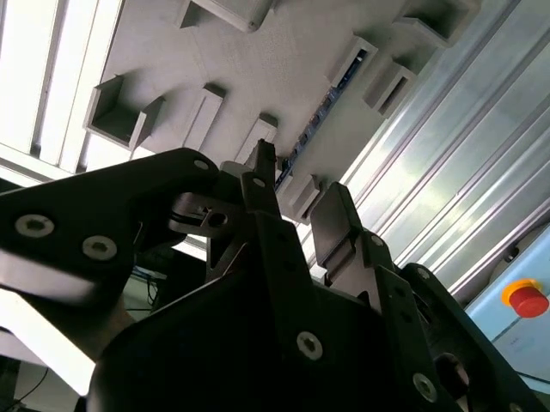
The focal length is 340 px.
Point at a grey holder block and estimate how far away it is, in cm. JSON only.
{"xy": [440, 21], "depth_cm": 22.2}
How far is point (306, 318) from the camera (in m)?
0.069
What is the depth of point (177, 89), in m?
0.261
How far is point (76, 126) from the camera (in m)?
0.285
